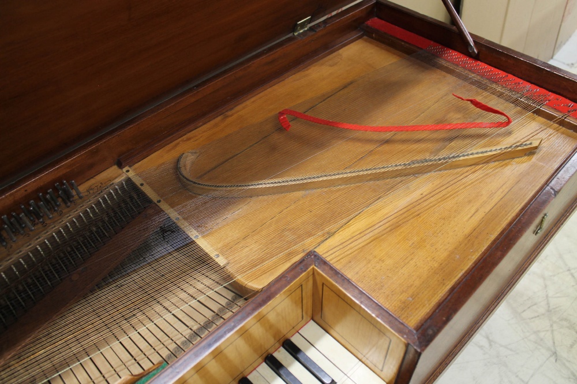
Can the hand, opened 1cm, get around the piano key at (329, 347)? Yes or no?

no

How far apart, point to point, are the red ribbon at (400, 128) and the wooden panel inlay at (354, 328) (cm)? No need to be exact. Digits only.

34

